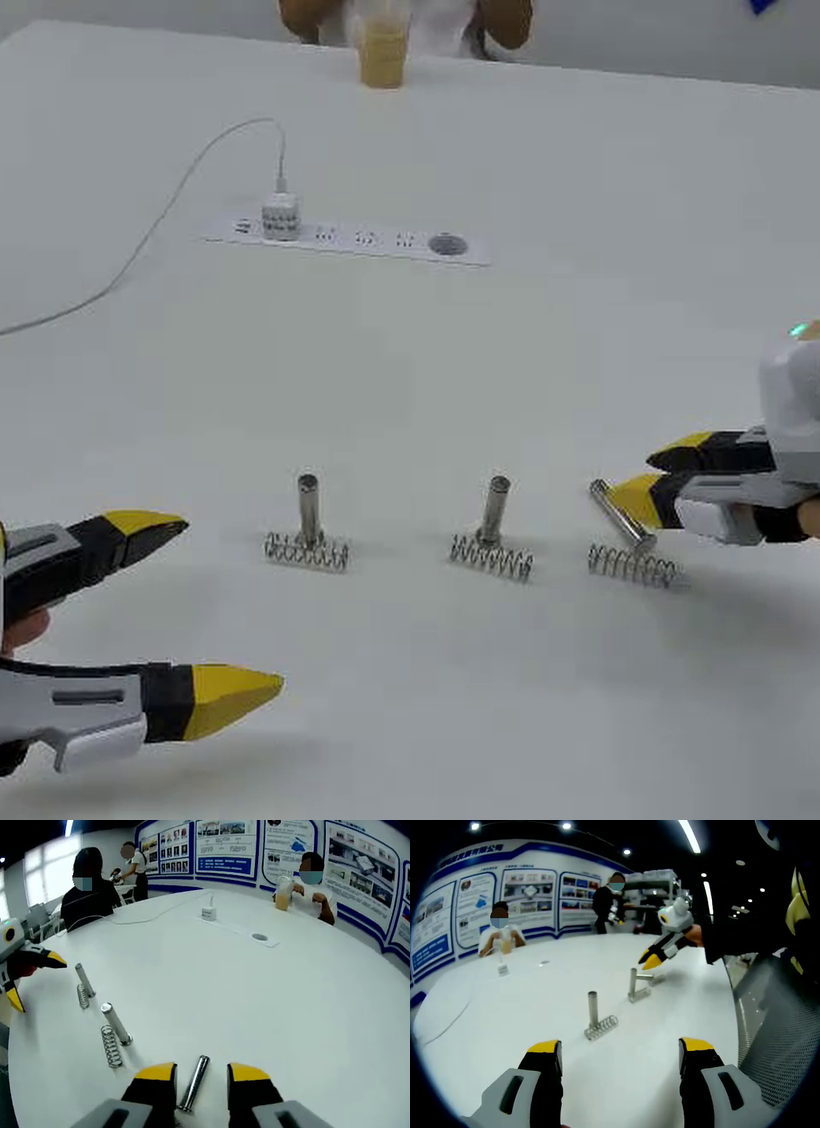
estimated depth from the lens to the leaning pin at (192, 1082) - 4.9 inches
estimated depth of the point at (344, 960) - 13.6 inches
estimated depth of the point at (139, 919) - 19.9 inches
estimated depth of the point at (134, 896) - 78.9 inches
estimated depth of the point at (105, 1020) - 7.2 inches
